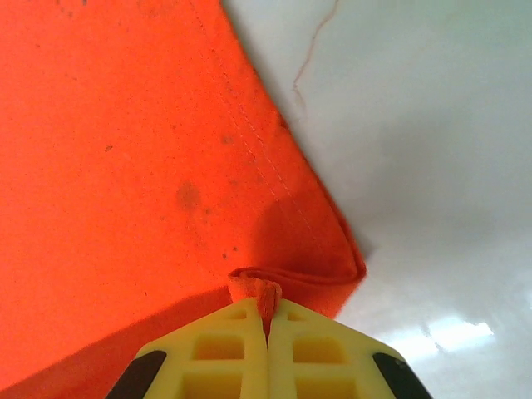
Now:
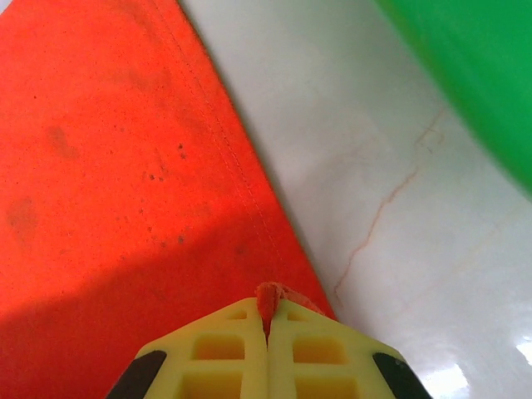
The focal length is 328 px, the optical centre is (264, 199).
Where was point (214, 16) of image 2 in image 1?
out of view
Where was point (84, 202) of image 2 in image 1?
[28, 31]
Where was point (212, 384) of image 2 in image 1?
on the gripper
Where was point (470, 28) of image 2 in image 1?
out of view
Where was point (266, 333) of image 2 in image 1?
on the gripper
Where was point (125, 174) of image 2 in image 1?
out of view
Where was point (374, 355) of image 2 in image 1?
on the gripper
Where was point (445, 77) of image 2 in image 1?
out of view
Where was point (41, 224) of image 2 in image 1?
out of view
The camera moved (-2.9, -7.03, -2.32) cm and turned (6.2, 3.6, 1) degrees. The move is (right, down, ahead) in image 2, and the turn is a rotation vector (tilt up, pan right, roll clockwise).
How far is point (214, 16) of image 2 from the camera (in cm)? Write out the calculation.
In image 1: out of view, so can't triangulate
Depth ~ 15.9 cm
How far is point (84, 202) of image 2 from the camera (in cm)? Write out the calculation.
In image 1: (28, 31)
Lens distortion: small
With the camera's turn undone = (28, 31) rotated by (-6.2, -3.6, -1) degrees = (5, 71)
Shift in y = 71 - 202 = -131 px
Pixels from centre = 71 - 199 = -128 px
Depth = (focal length * move down - pixels from centre * move ahead) / shift = (328 * (-7.03) - (-128) * (-2.32)) / (-131) = (-2305.84 - 296.96) / (-131) = -2602.8 / (-131) = 19.9 cm
